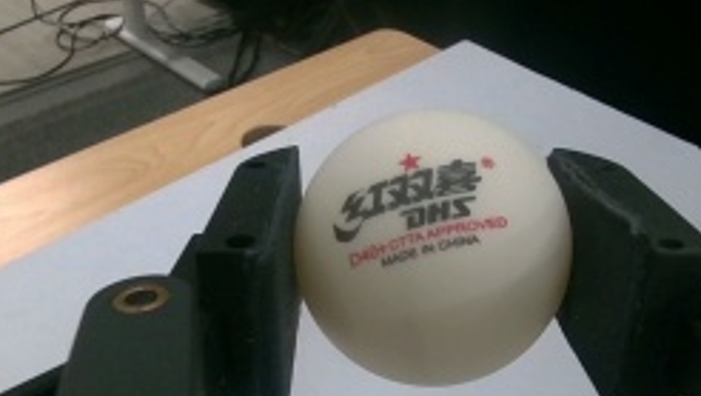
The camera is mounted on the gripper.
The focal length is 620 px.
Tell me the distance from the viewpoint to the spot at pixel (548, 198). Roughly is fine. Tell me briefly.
Roughly 9 cm.

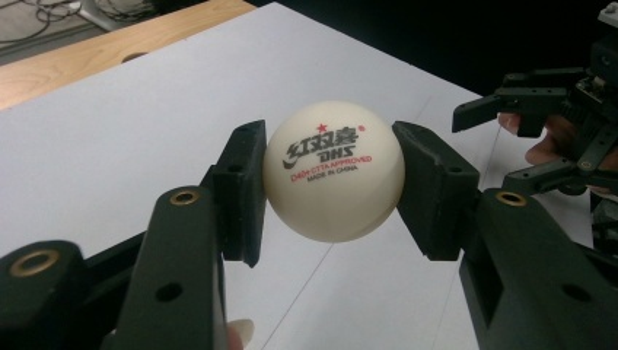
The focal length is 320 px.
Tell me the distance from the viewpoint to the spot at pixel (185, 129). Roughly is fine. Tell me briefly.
Roughly 30 cm.

